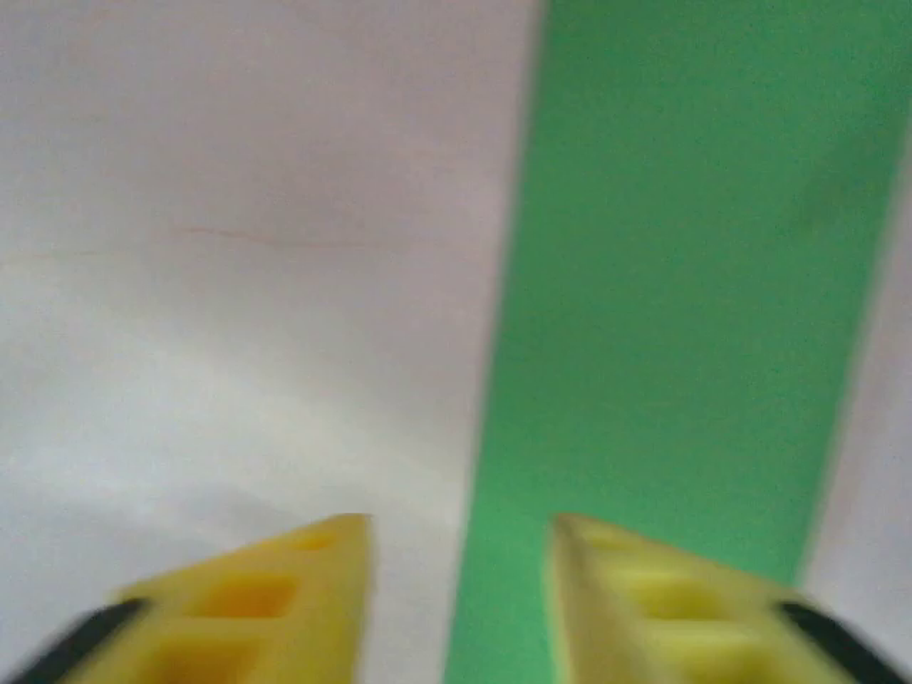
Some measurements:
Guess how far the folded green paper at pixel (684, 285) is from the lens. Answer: 138 millimeters
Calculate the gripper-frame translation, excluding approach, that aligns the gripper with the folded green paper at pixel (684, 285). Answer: 55 millimeters to the right and 23 millimeters up
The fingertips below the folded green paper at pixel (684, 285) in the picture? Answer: yes
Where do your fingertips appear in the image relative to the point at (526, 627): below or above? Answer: above
